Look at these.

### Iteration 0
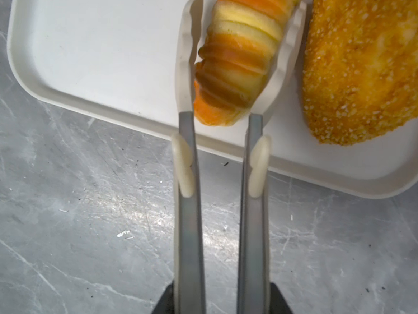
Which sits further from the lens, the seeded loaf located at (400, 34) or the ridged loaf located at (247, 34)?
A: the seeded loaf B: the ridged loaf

B

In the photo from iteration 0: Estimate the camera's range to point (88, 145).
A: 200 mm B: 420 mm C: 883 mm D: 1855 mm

A

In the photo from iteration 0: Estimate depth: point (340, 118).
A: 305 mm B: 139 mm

B


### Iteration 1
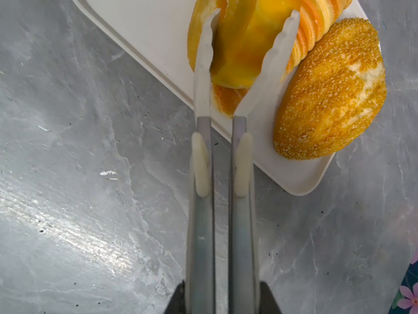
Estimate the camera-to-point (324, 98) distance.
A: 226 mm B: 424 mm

A

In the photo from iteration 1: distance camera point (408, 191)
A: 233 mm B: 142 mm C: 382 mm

C

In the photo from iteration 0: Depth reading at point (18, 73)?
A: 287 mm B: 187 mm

B

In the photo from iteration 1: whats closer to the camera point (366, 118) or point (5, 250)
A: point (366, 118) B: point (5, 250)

B

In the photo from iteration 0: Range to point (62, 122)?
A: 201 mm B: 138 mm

A

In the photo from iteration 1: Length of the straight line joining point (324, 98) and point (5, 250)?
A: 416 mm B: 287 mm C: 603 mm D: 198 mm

B

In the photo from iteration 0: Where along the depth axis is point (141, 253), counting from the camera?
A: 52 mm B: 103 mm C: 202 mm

C

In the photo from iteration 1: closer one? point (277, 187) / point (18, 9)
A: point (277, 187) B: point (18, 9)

B

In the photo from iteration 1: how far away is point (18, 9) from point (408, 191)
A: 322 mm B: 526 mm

B

